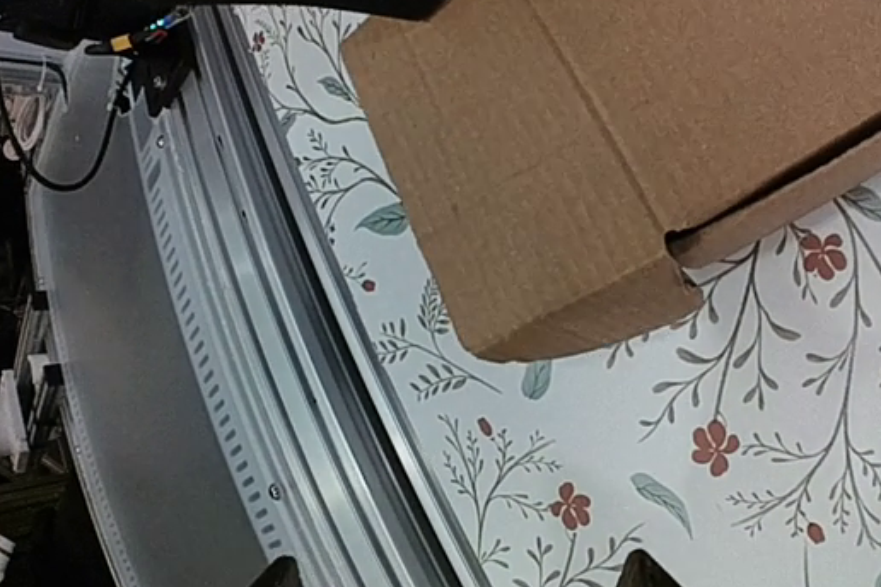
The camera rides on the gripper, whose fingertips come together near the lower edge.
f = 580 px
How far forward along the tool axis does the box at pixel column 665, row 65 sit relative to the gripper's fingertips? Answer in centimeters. It's 6.4 cm.
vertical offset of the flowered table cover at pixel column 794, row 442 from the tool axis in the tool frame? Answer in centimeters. The up/down move of the end effector in its own frame that lines it up with the flowered table cover at pixel column 794, row 442 is 2.8 cm down.
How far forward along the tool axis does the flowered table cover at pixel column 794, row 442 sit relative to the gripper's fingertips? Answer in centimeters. It's 6.3 cm.
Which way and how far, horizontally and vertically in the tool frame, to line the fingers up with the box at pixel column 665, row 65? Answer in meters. The sideways and vertical offset from the gripper's axis to the box at pixel column 665, row 65 is 0.046 m to the right and 0.082 m up.
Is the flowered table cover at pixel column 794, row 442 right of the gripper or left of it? It's right for the flowered table cover at pixel column 794, row 442.
